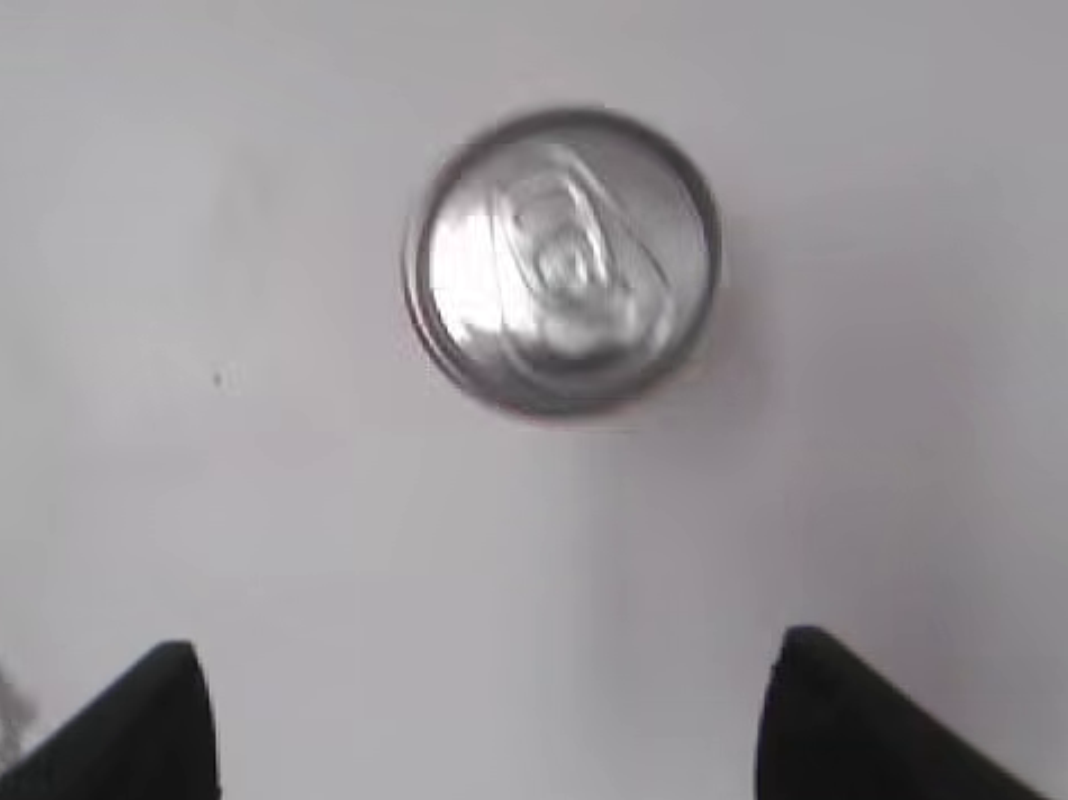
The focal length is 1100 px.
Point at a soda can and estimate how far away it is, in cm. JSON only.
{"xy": [563, 257], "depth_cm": 18.5}
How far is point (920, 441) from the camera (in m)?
0.329
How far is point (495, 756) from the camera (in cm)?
34.0
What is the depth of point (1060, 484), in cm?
33.3
